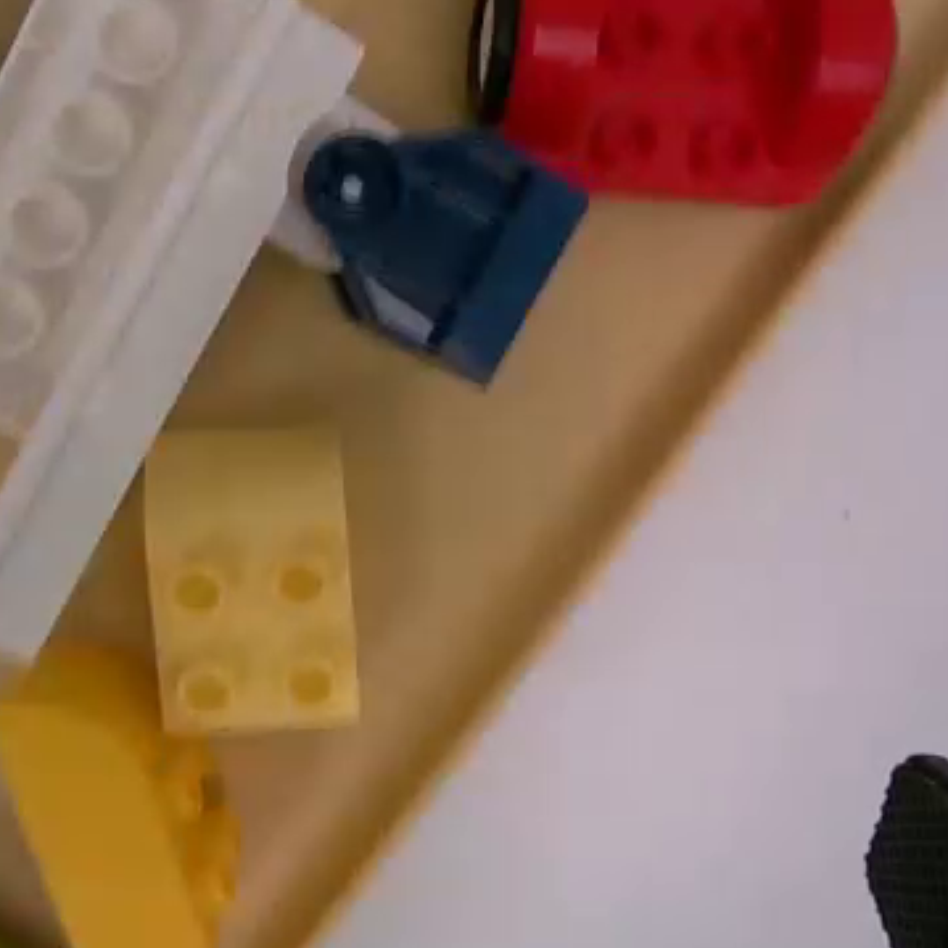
From this vantage point, how far off is the tray at x=529, y=555? Answer in a sentence. The depth is 18.5 cm.
From this vantage point, how far off is the pale yellow brick at x=254, y=584? Answer in a sentence. The depth is 16.4 cm.
Tell me the width of the pale yellow brick at x=254, y=584 in the real world. Tell me briefly. Close to 3.2 cm.
how long is the pale yellow brick at x=254, y=584 actually, not in the image
Tell me briefly. around 4.9 cm
